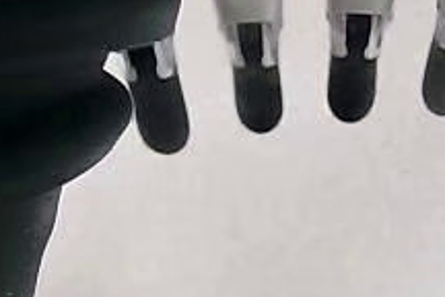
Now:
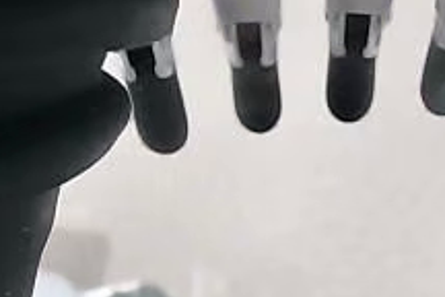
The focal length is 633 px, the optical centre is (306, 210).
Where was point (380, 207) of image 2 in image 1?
[237, 260]
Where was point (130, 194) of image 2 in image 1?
out of view
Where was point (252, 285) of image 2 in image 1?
out of view
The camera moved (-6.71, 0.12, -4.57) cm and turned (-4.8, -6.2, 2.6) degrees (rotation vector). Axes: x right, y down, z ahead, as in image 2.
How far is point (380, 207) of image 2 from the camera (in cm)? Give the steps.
Match in image 1: (237, 260)
Lens distortion: small
Without the rotation = (237, 260) rotated by (4.8, 6.2, -2.6) degrees = (307, 208)
Parallax in x = 307 − 380 = -73 px
Pixels from centre = 307 − 306 = 1 px
Depth = (focal length × move right − pixels from centre × move ahead) / parallax = (633 × (-6.71) − 1 × (-4.57)) / (-73) = (-4247.43 − (-4.57)) / (-73) = -4242.86 / (-73) = 58.1 cm
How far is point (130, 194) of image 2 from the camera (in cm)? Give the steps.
Match in image 1: out of view, so can't triangulate
Depth by eye ≈ 65.9 cm
